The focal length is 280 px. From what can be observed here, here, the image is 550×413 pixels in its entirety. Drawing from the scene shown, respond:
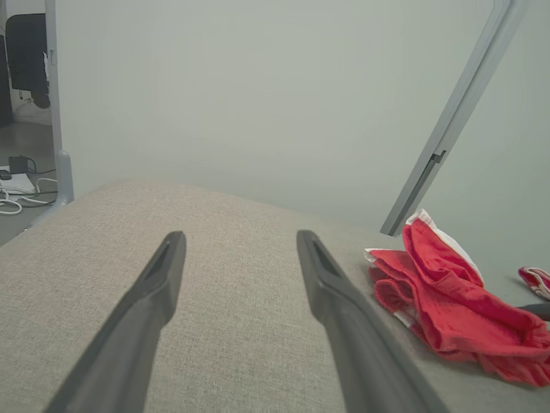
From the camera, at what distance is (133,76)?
0.644 metres

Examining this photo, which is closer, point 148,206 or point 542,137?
point 148,206

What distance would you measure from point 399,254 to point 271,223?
181mm

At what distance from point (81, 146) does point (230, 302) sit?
0.720 meters

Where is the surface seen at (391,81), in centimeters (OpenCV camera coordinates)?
(26.5, -28.5, 66.6)

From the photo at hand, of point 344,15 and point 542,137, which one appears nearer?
point 344,15

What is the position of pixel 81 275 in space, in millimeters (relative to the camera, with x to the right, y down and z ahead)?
(-188, 68, 256)

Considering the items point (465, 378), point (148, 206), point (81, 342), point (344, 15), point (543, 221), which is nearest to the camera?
point (81, 342)

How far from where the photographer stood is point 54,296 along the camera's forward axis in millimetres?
229

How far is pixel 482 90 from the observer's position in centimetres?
68.1

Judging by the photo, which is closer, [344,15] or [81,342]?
[81,342]

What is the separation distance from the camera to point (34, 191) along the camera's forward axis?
979 millimetres

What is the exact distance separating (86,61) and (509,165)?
1083 mm

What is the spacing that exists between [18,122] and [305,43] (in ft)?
6.177

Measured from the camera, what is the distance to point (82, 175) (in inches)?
30.41

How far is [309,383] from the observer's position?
0.739 ft

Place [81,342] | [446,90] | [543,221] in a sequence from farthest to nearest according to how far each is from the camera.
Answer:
[543,221], [446,90], [81,342]

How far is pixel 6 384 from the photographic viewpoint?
0.535 ft

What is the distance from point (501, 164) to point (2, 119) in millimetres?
2283

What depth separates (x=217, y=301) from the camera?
269 millimetres

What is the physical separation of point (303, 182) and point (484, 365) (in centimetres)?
55.9

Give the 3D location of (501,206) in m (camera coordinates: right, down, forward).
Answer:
(0.611, 0.001, 0.811)

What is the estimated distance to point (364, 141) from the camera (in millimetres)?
729
